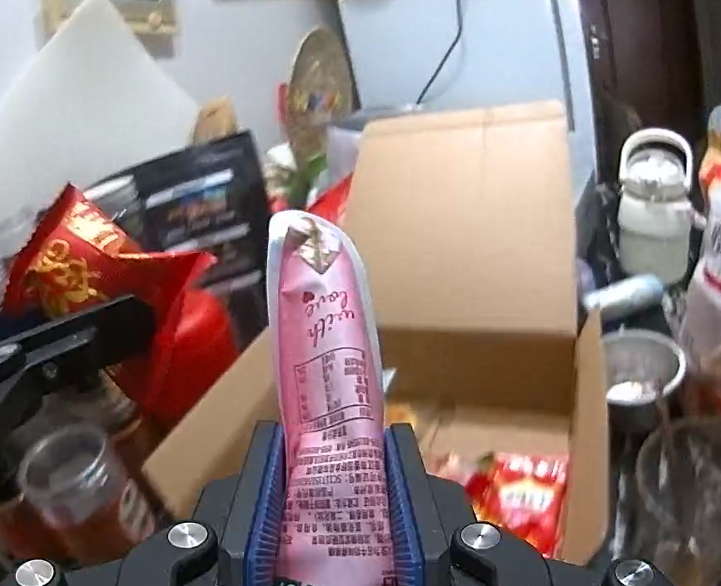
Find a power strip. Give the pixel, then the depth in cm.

I can't tell, because I don't see any power strip.

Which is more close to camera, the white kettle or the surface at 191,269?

the surface at 191,269

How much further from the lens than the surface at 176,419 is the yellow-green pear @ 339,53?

I can't spot any yellow-green pear.

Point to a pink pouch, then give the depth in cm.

333,366, 12.3 cm

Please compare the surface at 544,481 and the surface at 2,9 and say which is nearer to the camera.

the surface at 544,481

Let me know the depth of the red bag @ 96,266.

about 14.8 cm

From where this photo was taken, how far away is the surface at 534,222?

about 43.9 cm

